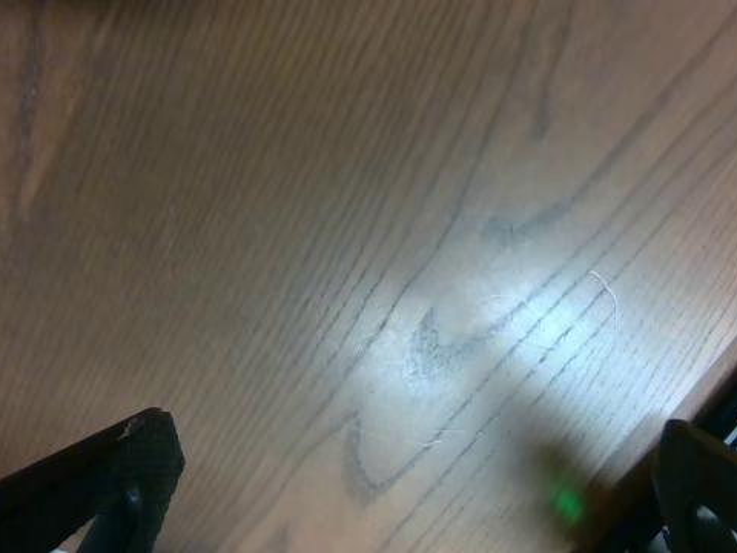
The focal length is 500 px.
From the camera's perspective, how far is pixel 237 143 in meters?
0.217

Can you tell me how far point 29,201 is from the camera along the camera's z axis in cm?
21.7

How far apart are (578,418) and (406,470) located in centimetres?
10.7

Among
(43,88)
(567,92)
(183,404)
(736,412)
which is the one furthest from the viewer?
(736,412)

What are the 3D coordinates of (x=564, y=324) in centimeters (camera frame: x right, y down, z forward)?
(10.8, 2.7, 26.5)

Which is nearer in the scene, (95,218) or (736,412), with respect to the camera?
(95,218)

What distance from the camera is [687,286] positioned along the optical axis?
26.6cm

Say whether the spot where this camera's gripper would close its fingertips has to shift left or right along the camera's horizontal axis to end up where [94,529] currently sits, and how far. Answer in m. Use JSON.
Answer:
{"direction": "left", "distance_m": 0.053}

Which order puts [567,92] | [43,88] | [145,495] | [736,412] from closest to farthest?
[145,495] < [43,88] < [567,92] < [736,412]

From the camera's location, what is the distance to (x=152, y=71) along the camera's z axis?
0.671 feet

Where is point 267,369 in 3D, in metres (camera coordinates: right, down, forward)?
(-0.050, 0.046, 0.255)

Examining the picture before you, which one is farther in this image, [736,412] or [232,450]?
[736,412]

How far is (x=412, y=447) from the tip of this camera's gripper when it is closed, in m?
0.198

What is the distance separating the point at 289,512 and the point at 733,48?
0.334 m

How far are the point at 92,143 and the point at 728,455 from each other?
232mm

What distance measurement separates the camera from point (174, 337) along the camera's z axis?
0.244m

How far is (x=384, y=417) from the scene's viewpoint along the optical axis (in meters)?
0.272

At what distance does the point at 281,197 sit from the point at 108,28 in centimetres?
9.0

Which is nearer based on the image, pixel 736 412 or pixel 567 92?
pixel 567 92

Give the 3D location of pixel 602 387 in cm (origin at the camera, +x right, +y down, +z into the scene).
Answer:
(13.8, 6.6, 28.3)

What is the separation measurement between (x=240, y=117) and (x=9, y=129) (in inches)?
3.46

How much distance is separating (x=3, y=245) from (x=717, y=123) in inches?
13.22

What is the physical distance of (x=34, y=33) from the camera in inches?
7.74

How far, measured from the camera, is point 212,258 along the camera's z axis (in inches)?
9.17

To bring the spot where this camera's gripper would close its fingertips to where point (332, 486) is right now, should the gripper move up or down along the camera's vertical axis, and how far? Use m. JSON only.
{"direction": "down", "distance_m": 0.084}

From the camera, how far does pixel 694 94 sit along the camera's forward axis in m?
0.229

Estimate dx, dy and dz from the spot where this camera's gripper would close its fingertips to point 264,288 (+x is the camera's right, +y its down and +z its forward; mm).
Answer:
(-56, -29, 145)
